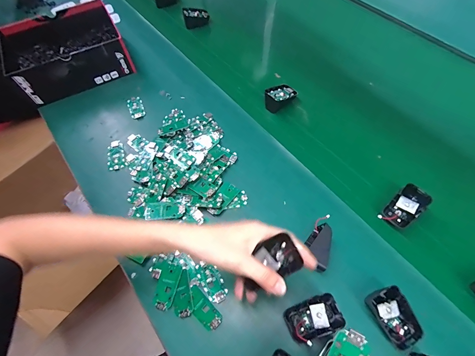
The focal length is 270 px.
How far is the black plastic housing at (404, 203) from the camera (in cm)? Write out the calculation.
Opposite edges: (421, 189), (390, 224)
Real span ≈ 7.5 cm
Span in pixels = √((421 - 390)² + (224 - 189)²) = 47 px
Depth = focal length · real span / span in pixels = 270 · 7.5 / 47 = 43.1 cm
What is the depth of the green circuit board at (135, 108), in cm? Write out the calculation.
Opposite edges: (132, 97), (139, 118)
Real span ≈ 4.9 cm
Span in pixels = √((139 - 132)² + (118 - 97)²) = 22 px
Depth = focal length · real span / span in pixels = 270 · 4.9 / 22 = 60.1 cm
